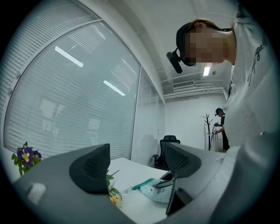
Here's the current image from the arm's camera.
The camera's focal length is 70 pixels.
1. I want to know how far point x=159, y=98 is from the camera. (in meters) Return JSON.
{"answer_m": 2.177}
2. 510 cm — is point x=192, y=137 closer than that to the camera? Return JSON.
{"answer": true}
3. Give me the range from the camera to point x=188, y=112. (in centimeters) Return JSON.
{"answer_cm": 249.2}
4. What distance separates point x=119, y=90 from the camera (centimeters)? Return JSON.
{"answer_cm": 68.0}
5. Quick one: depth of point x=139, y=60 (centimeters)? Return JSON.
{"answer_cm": 116.9}
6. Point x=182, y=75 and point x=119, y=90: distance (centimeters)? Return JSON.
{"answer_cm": 288.5}
